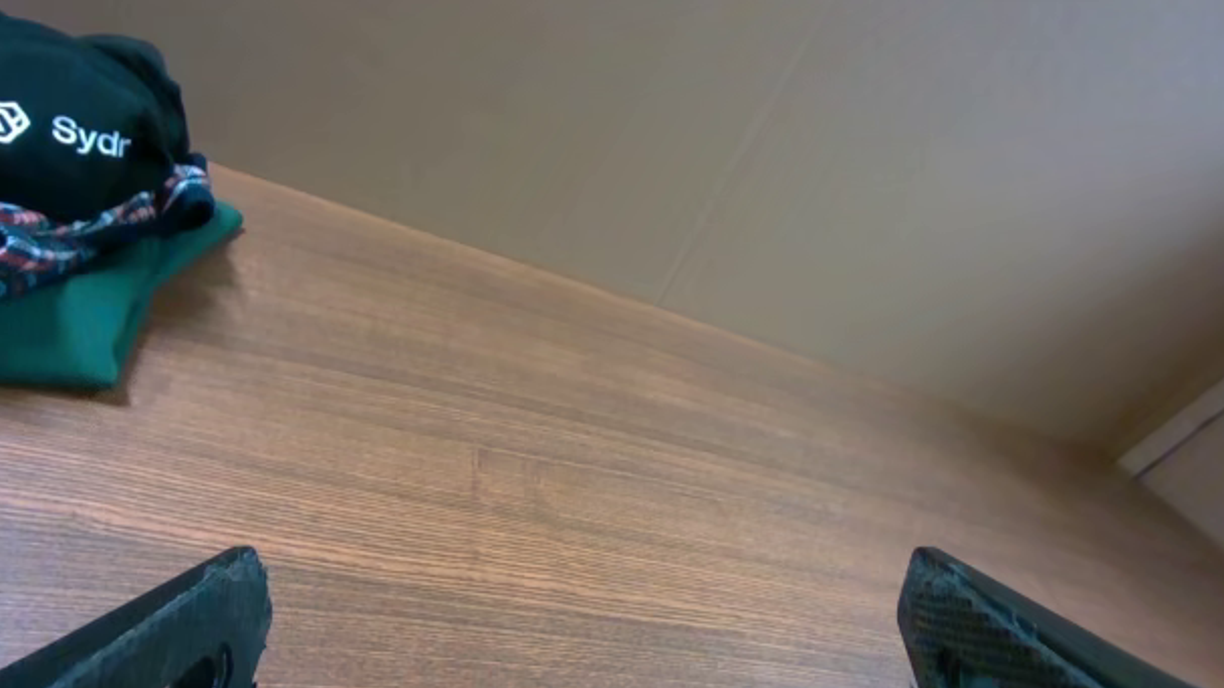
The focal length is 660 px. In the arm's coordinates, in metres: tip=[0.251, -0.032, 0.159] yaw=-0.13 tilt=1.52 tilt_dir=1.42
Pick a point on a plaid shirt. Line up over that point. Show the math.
Plaid shirt: at (13, 249)
Spot straight below the gripper: below the image
Gap right in the image ≈ -0.214 m
Gap up in the image ≈ 0.193 m
Image right, in the arm's axes = (cos(yaw), sin(yaw)) = (cos(-0.13), sin(-0.13)) = (0.992, -0.130)
Image up, in the arm's axes = (-sin(yaw), cos(yaw)) = (0.130, 0.992)
Move = gap right × image right + gap up × image up = -0.214 × (0.992, -0.130) + 0.193 × (0.130, 0.992) = (-0.187, 0.219) m
New position = tip + move = (0.251, -0.032) + (-0.187, 0.219) = (0.064, 0.187) m
Length of the move = √((-0.187)² + 0.219²) = 0.288 m
Lined up already (within 0.02 m)? 0.288 ≥ 0.02, so no
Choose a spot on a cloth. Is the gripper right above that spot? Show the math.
Cloth: at (45, 337)
Spot straight below the gripper: below the image
Gap right in the image ≈ -0.195 m
Gap up in the image ≈ 0.185 m
Image right, in the arm's axes = (cos(yaw), sin(yaw)) = (cos(-0.13), sin(-0.13)) = (0.992, -0.130)
Image up, in the arm's axes = (-sin(yaw), cos(yaw)) = (0.130, 0.992)
Move = gap right × image right + gap up × image up = -0.195 × (0.992, -0.130) + 0.185 × (0.130, 0.992) = (-0.169, 0.209) m
New position = tip + move = (0.251, -0.032) + (-0.169, 0.209) = (0.082, 0.177) m
Length of the move = √((-0.169)² + 0.209²) = 0.269 m
Lined up (within 0.02 m)? 0.269 ≥ 0.02, so no
